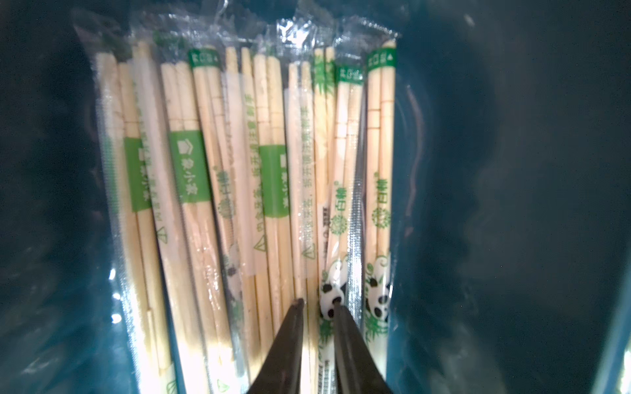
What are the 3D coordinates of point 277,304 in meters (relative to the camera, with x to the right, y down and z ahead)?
(-0.016, 0.045, 0.095)

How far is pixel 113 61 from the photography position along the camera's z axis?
0.081 m

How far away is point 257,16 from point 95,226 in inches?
3.99

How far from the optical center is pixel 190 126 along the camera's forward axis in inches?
3.39

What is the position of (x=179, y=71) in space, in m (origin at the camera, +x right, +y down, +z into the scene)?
(-0.051, -0.044, 0.083)

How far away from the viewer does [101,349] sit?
9.7cm

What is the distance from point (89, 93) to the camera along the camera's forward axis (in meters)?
0.082

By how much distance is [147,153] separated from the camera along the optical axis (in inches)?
3.39

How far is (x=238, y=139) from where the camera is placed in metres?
0.086

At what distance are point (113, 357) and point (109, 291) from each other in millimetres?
30

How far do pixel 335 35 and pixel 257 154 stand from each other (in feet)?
0.166

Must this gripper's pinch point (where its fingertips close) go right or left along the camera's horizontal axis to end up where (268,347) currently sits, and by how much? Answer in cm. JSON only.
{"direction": "left", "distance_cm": 2.1}

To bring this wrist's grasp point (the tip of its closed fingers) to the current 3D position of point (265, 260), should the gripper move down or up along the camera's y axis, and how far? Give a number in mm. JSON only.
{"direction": "up", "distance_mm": 24}

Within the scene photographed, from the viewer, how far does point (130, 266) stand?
92mm

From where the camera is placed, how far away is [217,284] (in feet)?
0.316

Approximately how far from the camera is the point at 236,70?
8.3 centimetres

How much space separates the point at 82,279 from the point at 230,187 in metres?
0.070

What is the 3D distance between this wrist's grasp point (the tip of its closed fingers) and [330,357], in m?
0.022

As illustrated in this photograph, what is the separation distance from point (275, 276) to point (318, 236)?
0.024 metres

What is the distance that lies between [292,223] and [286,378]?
4.8cm

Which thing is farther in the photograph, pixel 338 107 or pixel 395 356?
pixel 395 356

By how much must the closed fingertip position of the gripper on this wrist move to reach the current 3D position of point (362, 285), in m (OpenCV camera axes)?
(0.021, -0.012, 0.004)

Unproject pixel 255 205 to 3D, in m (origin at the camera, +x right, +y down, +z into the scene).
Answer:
(-0.024, 0.004, 0.089)
